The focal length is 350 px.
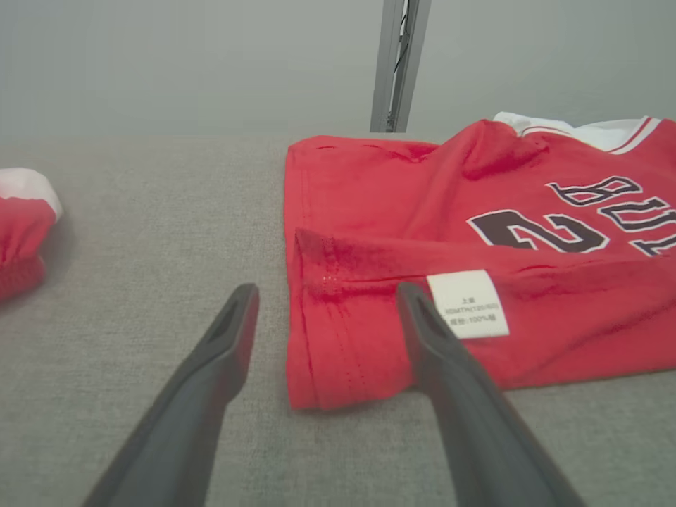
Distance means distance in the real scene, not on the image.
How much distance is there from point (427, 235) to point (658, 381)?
12.9 cm

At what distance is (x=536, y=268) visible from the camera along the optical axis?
0.158m

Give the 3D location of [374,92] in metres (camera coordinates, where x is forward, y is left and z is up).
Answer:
(0.619, -0.066, 0.284)

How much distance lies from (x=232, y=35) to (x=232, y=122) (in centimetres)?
14.0

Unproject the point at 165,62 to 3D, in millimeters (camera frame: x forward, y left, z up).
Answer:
(568, 284, 316)

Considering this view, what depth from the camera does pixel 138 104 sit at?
2.002ft

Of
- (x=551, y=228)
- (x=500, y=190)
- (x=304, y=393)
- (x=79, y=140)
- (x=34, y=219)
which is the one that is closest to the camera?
(x=304, y=393)

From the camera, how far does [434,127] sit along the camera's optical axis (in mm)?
667

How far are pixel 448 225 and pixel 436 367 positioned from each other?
0.161 m

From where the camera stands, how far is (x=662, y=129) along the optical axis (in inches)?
12.85

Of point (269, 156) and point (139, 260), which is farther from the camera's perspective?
point (269, 156)

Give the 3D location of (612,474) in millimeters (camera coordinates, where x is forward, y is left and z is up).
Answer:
(123, -105, -84)

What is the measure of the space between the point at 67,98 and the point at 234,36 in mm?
325

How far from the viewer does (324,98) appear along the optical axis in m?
0.620

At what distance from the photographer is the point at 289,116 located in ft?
2.091

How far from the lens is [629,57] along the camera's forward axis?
581 millimetres

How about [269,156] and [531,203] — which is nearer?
[531,203]

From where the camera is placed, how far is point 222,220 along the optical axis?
224 mm

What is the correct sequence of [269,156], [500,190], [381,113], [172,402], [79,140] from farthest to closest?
[381,113] → [79,140] → [269,156] → [500,190] → [172,402]

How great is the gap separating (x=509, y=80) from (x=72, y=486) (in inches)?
29.42

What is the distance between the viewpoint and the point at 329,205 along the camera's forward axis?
23.6cm

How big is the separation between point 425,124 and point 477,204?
47.8cm
